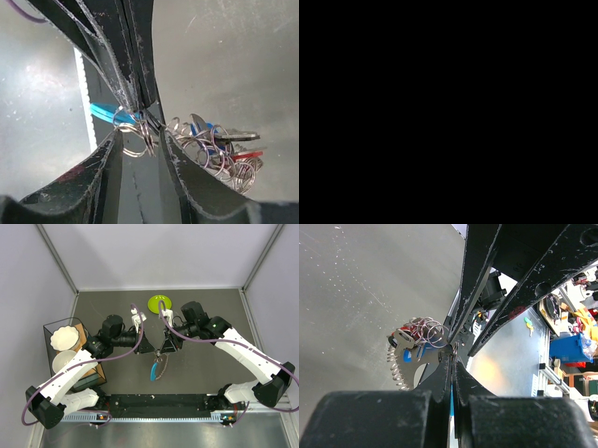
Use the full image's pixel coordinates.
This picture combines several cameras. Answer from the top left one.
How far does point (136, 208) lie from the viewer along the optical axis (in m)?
0.445

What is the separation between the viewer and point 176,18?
43.3 cm

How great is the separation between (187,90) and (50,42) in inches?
10.73

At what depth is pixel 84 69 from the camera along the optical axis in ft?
1.646

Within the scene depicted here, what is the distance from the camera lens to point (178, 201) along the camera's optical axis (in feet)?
0.257

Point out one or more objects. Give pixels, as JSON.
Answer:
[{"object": "keys", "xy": [225, 143]}]

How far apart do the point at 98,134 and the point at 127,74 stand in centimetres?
36.6

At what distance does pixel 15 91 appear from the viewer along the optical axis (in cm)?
58.3

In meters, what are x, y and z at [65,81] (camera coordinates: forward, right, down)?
(0.523, -0.140, -0.051)

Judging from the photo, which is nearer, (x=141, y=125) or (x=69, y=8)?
(x=69, y=8)

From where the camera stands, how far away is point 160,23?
17.50 inches

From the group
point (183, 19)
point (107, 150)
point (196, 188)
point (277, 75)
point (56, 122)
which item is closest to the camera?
point (196, 188)

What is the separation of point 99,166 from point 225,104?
0.316 m

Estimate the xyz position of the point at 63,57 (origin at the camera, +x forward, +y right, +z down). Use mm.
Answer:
(528, -146, -92)

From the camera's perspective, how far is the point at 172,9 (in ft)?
1.432

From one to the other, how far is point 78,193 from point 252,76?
1.107 feet

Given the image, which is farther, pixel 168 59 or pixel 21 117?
pixel 21 117

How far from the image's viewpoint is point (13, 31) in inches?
23.48
